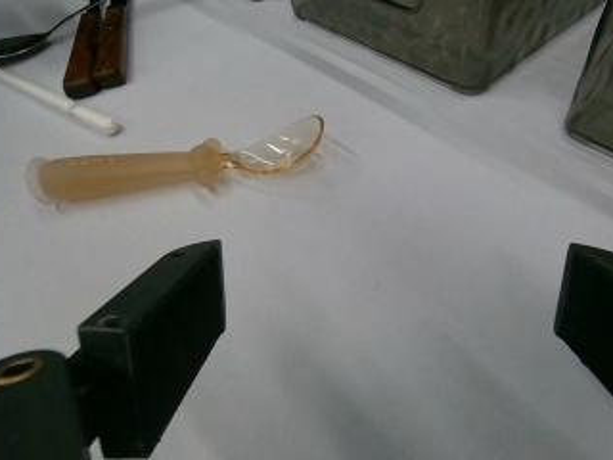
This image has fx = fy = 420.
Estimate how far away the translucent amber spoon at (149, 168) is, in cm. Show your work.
True span ≈ 12.6 cm
Opposite edges: (30, 187), (318, 142)
Span in the image = √((318 - 30)² + (187 - 142)²) = 291 px
Depth = focal length · true span / span in the image = 420 · 12.6 / 291 = 18.2 cm
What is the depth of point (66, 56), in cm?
27.6
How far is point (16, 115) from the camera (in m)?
0.238
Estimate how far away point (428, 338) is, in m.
0.132
